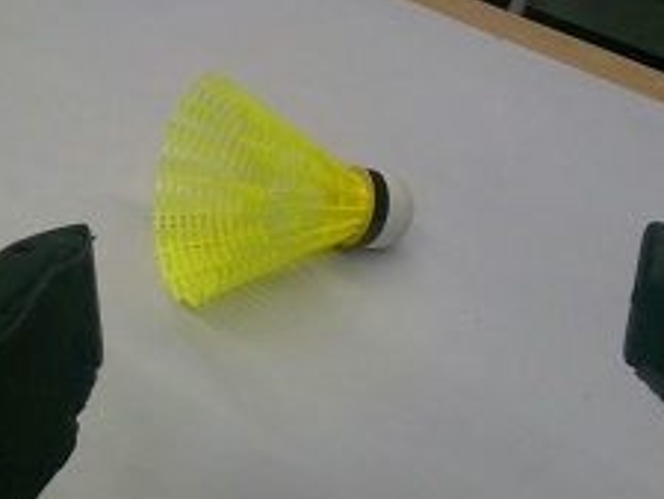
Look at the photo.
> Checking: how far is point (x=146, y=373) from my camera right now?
6.7 inches
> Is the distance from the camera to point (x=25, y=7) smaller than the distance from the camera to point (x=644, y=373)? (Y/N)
N
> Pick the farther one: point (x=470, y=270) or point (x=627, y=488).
point (x=470, y=270)
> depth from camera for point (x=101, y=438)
6.1 inches
